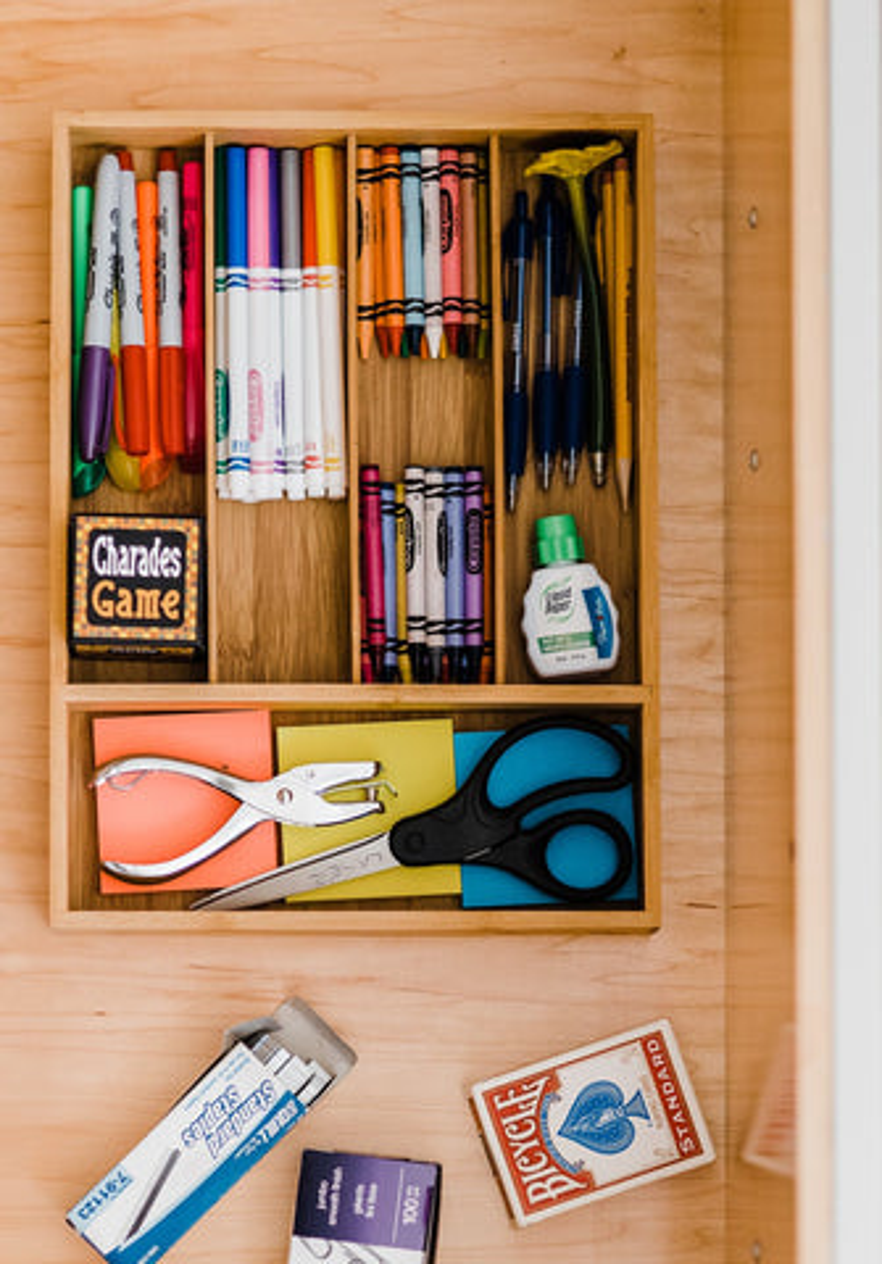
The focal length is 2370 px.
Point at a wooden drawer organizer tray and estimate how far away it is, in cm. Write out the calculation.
Position in the image: (319, 541)
Opposite edges: (280, 928), (438, 122)
Size in the image = √((438 - 280)² + (928 - 122)²) = 821 px
True size ≈ 35.6 cm
Depth = focal length · true size / size in the image = 2370 · 35.6 / 821 = 102.8 cm
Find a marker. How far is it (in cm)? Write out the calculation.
Position in the image: (238, 322)
Opposite edges: (235, 146), (238, 499)
Size in the image = √((238 - 235)² + (499 - 146)²) = 353 px
True size ≈ 15.0 cm
Depth = focal length · true size / size in the image = 2370 · 15.0 / 353 = 100.7 cm
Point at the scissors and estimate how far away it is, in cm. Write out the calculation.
Position in the image: (469, 830)
Opposite edges: (196, 904), (633, 778)
Size in the image = √((633 - 196)² + (904 - 778)²) = 455 px
True size ≈ 19.2 cm
Depth = focal length · true size / size in the image = 2370 · 19.2 / 455 = 100.0 cm
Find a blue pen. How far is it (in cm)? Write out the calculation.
Position in the image: (517, 343)
Opposite edges: (512, 509), (519, 190)
Size in the image = √((519 - 512)² + (509 - 190)²) = 319 px
True size ≈ 13.7 cm
Depth = focal length · true size / size in the image = 2370 · 13.7 / 319 = 101.8 cm
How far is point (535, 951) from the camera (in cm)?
102.1
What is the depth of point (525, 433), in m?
1.016
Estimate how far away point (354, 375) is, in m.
0.999
